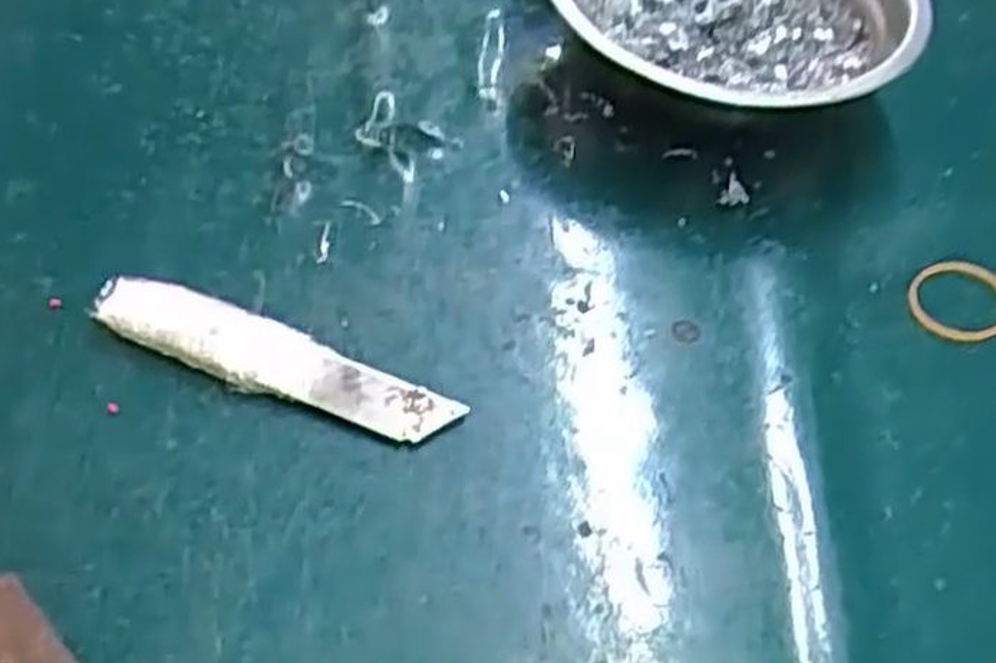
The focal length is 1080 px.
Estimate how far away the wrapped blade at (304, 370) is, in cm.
30.1
